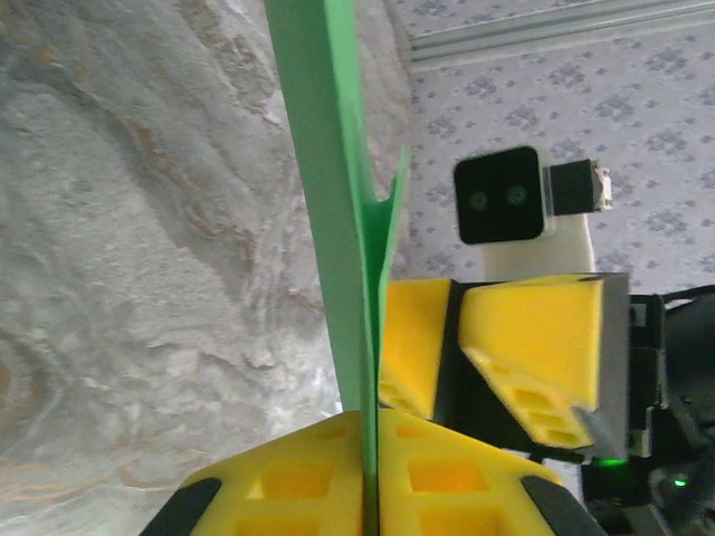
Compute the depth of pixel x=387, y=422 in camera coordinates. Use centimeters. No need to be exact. About 8 centimeters
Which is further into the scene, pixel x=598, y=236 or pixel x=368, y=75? Pixel x=598, y=236
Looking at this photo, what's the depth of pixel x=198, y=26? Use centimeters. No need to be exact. About 26 centimeters
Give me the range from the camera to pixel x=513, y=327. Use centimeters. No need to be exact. About 11 centimeters
